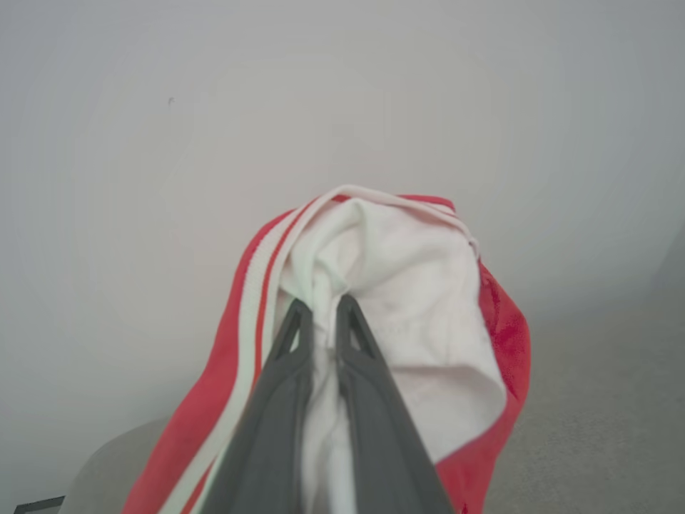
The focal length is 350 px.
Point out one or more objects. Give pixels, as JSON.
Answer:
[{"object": "garment", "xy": [417, 285]}]

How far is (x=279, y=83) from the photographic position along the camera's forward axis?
34.0 cm

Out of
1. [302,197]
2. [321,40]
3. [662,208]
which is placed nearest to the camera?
[321,40]

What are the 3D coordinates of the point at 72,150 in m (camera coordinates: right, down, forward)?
(-0.275, -0.108, 0.339)

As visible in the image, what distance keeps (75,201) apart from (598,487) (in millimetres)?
594

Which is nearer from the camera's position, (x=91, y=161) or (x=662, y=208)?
(x=91, y=161)

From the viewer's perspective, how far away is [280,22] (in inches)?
12.25

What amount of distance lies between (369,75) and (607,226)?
0.437m

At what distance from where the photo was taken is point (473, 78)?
37.3 centimetres

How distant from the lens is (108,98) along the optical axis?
0.319 m

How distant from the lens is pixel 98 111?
0.323 m

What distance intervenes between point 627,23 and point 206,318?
62.2 centimetres

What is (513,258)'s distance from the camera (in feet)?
1.746

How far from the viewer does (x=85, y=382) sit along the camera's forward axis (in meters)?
0.478

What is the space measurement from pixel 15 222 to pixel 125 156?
158 mm

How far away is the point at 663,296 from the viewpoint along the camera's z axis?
64.5 cm

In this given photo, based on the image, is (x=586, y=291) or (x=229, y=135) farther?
(x=586, y=291)

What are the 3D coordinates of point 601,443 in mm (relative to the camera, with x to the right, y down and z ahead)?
(256, 184, 345)
